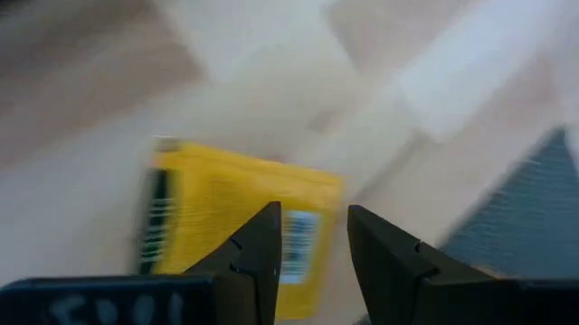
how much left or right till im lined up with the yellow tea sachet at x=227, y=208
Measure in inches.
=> left by 1.3 inches
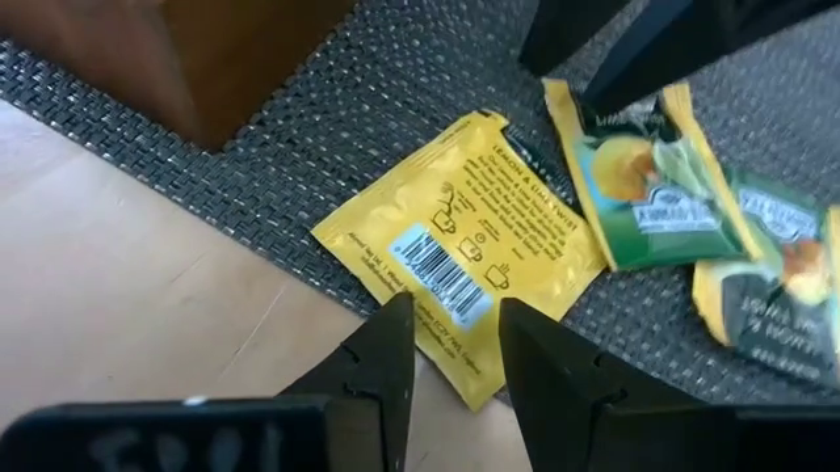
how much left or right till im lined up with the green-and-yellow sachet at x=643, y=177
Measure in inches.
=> right by 2.6 inches
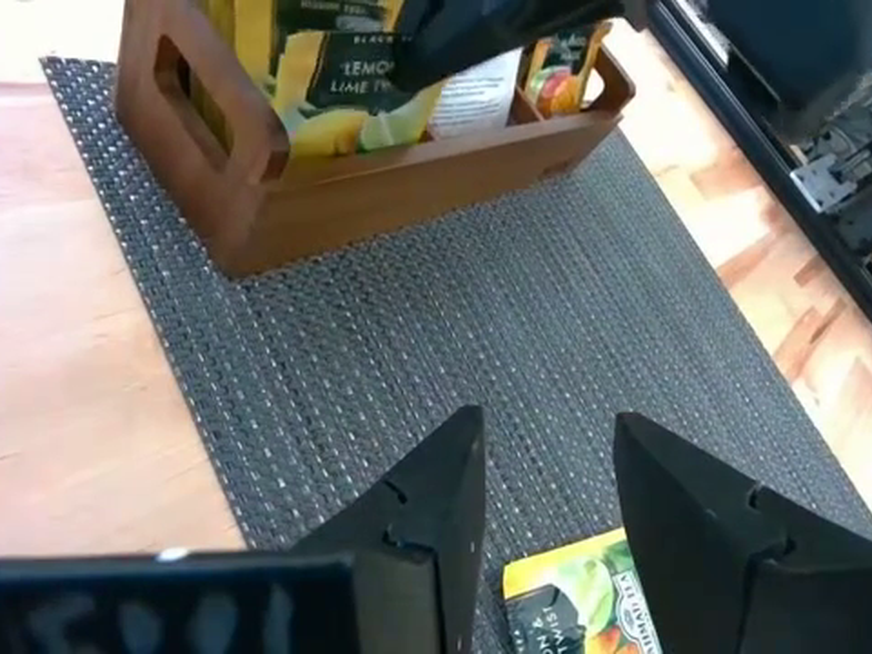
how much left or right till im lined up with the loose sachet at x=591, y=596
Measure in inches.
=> right by 0.9 inches
